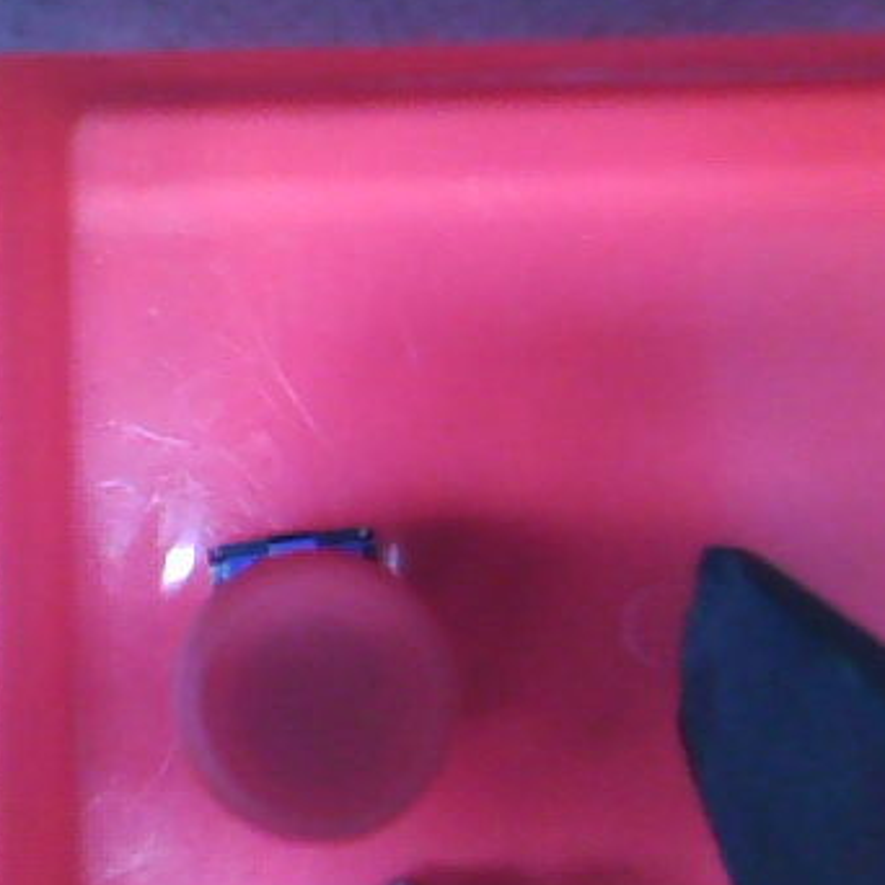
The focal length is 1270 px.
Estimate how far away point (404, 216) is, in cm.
24.9
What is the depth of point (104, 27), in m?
0.20
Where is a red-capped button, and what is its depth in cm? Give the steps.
Location: (316, 694)
Endpoints: (177, 684), (454, 684)
Apparent span = 454 - 177 = 277 px
True span ≈ 3.6 cm
Depth = focal length · true span / apparent span = 1270 · 3.6 / 277 = 16.5 cm
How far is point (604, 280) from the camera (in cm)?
24.8
